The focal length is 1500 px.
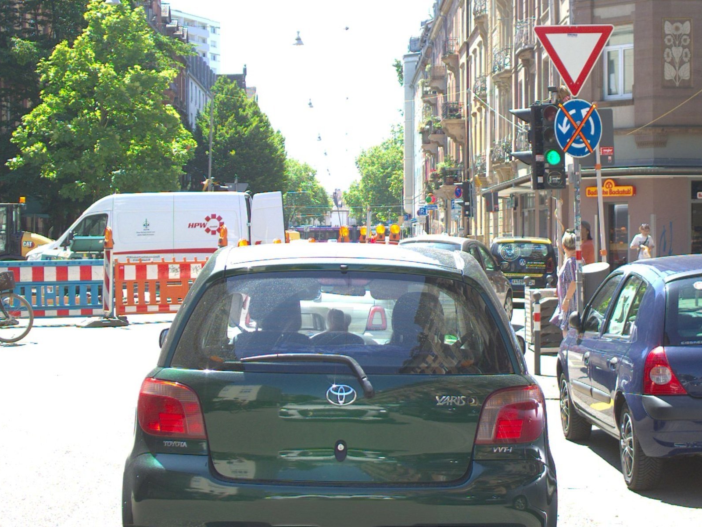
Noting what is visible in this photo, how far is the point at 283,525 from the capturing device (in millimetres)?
5230

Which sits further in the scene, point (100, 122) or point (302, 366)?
point (100, 122)

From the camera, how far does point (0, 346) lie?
20.9 m

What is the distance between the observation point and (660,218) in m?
39.9

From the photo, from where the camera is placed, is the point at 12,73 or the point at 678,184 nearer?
the point at 678,184

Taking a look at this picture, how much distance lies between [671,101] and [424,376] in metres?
35.7

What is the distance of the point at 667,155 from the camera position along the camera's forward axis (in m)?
40.0

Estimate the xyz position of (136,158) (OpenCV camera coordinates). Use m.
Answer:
(-6.94, -3.37, 48.64)

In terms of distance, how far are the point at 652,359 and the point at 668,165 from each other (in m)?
31.5

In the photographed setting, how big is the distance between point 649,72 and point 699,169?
319cm

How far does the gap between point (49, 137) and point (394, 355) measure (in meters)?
44.9

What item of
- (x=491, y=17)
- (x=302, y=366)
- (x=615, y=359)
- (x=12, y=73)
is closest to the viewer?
(x=302, y=366)

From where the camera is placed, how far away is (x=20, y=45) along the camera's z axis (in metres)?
52.5

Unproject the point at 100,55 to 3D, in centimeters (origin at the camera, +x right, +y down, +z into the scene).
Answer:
(-758, -624, 4545)

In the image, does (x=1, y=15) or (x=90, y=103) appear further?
(x=1, y=15)

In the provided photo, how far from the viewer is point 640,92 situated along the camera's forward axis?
1622 inches

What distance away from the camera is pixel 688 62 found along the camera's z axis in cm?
3982

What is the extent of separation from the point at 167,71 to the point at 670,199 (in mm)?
20145

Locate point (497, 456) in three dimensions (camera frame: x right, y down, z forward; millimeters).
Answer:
(523, 682, 5360)

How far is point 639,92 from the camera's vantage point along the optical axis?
40993 millimetres

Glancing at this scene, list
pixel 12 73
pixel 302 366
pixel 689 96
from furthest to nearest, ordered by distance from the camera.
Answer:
pixel 12 73 → pixel 689 96 → pixel 302 366

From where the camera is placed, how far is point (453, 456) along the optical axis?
5324mm

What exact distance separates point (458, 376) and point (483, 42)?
73876mm
